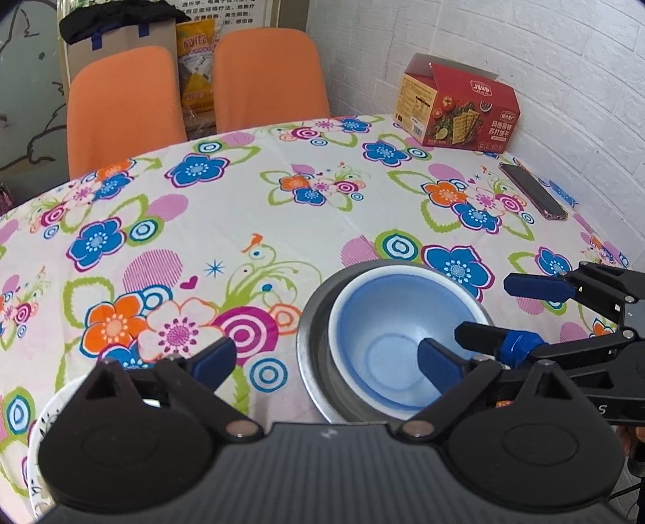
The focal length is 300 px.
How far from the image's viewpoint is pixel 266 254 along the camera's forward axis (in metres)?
0.273

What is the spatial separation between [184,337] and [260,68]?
2.751ft

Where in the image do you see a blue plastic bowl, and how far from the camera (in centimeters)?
(387,339), 22.5 centimeters

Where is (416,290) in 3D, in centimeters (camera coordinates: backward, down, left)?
(-21.8, 1.7, -6.2)

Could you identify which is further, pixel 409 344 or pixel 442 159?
pixel 442 159

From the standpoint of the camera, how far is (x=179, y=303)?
225 millimetres

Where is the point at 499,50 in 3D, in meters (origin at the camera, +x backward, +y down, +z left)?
(-0.449, -0.475, -0.364)

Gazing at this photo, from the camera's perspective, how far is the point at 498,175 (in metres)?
0.464

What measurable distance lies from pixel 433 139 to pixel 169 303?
18.87 inches

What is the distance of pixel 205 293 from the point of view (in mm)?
236

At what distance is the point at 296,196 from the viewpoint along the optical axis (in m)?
0.338

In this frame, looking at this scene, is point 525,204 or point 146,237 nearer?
point 146,237

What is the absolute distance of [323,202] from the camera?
336mm

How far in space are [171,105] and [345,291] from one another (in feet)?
2.469

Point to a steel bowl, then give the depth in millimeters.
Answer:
(313,335), 177 millimeters

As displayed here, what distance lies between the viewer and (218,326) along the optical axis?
0.218m

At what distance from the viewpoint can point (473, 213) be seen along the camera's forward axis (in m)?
0.366

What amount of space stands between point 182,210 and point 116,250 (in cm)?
8.7

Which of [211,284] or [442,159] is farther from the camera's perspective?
[442,159]
